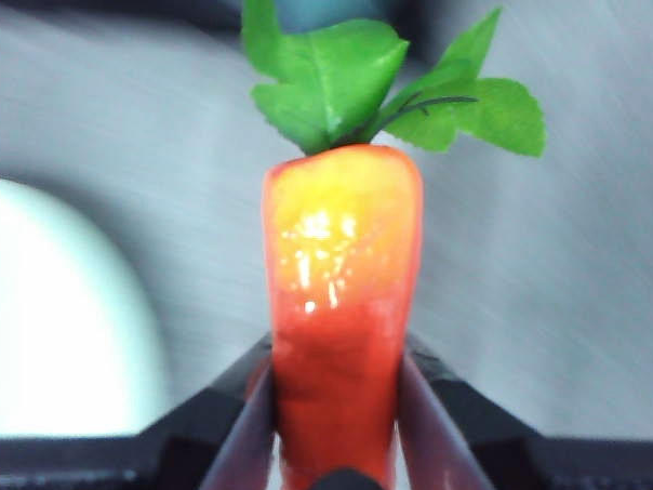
Distance from the green plate at column 49, row 317 to the carrot at column 341, row 295 (inches)?
6.2 inches

Next: the carrot at column 341, row 295 or the green plate at column 49, row 317, which is closer to the camera?
the carrot

Find the depth of the spot at column 511, row 144. I need it in inches.
4.8 inches

how far between the spot at column 443, row 172 and the spot at column 250, row 219
I need it in inches.
3.2 inches

distance camera the spot at column 289, row 446
I need it in inches.
4.3 inches

What's the camera's distance to the spot at column 418, row 161 (inches)?
7.6 inches

